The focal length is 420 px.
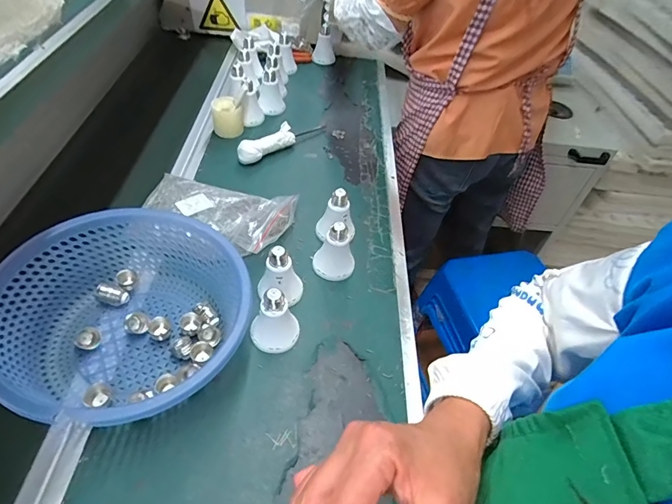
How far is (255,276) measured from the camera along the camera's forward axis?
0.635 meters

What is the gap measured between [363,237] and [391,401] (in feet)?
0.921

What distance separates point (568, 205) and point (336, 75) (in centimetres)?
82.7

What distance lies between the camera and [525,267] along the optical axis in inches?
40.53

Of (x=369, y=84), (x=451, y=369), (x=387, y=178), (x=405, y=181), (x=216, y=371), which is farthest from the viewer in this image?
(x=369, y=84)

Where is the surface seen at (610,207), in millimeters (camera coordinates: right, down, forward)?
(904, -147, 1370)

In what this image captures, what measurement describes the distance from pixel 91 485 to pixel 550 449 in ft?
1.469

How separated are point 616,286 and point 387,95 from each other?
905mm

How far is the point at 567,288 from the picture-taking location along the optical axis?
0.314 metres

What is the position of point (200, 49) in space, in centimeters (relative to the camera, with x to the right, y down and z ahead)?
(-39.1, -58.3, 120.0)

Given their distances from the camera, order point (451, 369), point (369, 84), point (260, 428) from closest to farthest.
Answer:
point (451, 369) < point (260, 428) < point (369, 84)

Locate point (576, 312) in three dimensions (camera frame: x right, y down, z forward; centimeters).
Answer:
(17.4, 4.4, 30.1)

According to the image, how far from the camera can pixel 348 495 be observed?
0.662 feet

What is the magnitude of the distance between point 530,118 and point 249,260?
2.120 ft

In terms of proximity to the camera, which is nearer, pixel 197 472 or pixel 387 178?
pixel 197 472

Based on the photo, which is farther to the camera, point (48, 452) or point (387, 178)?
point (387, 178)

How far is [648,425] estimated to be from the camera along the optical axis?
177 mm

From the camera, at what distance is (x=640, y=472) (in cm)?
16.8

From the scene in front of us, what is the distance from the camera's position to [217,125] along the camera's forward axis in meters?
0.864

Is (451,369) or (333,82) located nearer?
(451,369)

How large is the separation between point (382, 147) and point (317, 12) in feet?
1.691

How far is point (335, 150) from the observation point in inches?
34.55

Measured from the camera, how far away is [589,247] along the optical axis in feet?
4.767
